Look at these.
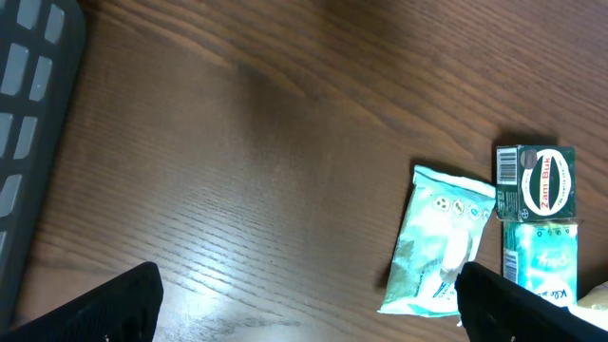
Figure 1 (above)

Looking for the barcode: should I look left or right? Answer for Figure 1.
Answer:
right
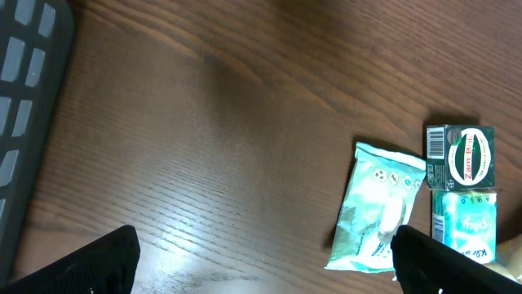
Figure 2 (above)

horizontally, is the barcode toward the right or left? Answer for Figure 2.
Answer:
right
